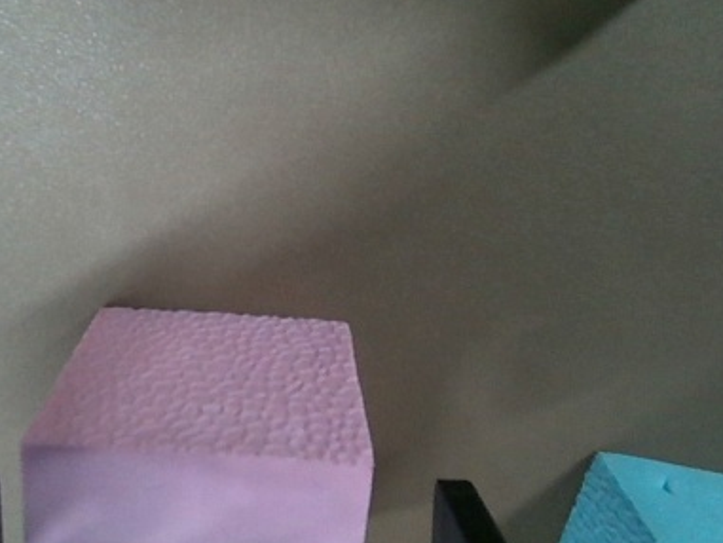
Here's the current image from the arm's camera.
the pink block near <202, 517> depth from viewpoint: 12.7 centimeters.
